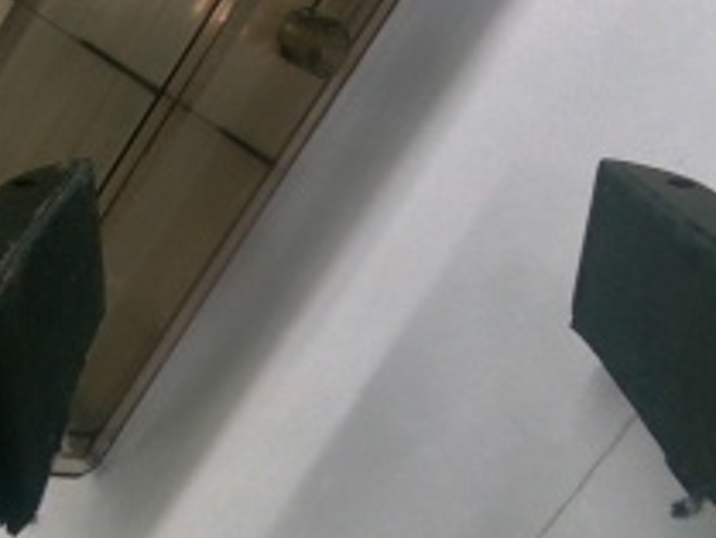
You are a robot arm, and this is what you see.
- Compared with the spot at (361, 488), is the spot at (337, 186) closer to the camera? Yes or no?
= no
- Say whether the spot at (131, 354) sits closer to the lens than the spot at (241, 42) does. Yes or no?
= no
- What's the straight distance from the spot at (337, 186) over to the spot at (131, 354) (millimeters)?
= 57
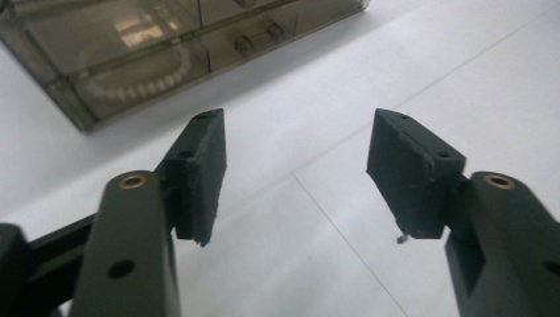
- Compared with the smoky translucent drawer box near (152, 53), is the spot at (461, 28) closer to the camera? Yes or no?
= no
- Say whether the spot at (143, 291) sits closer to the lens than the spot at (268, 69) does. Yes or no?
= yes
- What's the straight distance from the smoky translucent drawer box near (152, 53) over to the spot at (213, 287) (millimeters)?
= 120
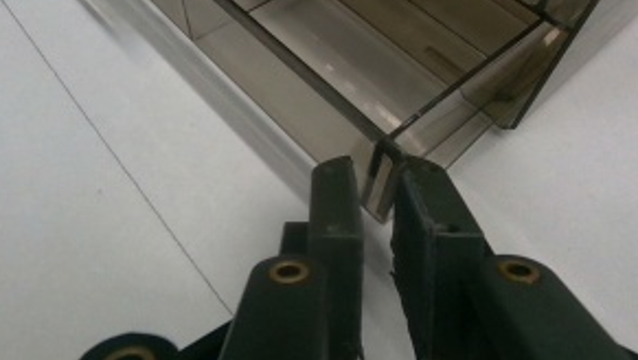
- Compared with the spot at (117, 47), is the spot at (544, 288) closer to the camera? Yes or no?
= yes
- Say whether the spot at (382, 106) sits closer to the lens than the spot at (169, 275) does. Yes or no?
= no
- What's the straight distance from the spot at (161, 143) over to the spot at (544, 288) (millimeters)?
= 102
